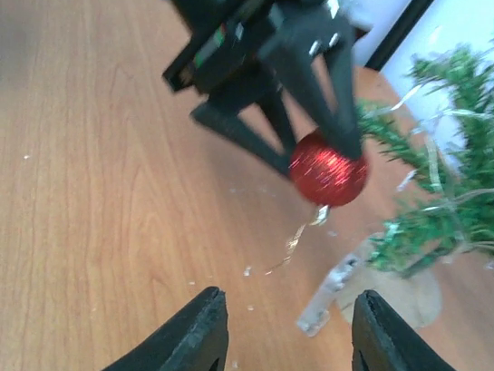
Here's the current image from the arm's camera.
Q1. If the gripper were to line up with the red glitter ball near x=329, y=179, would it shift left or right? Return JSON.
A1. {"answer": "right"}

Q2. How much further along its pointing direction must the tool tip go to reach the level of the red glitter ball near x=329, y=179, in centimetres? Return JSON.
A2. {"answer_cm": 11.1}

